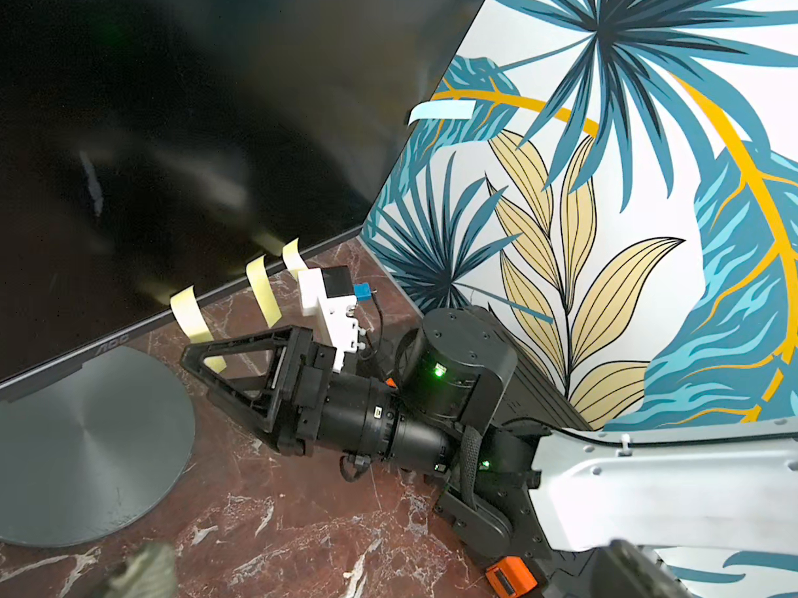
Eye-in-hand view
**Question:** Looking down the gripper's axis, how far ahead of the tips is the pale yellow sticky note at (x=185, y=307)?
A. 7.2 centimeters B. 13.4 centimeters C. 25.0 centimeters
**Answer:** C. 25.0 centimeters

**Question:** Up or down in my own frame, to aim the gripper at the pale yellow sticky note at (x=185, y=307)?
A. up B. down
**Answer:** B. down

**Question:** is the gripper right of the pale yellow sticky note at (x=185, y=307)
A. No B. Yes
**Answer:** B. Yes

